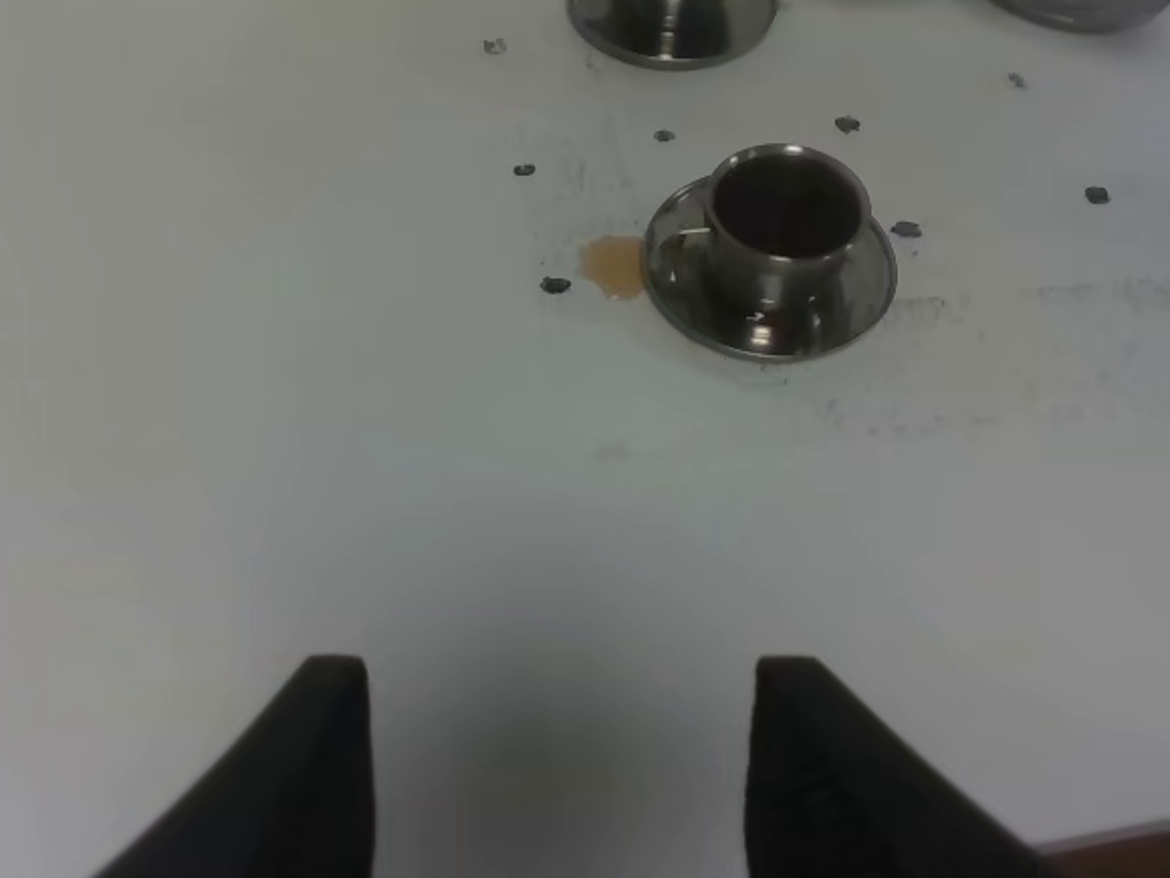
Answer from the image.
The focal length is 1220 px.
Check whether the width of the spill seen at x=612, y=257 is under 0.9cm. Reply YES or NO.
=> NO.
what depth is the spill seen at x=612, y=257 at
=> Around 46.4cm.
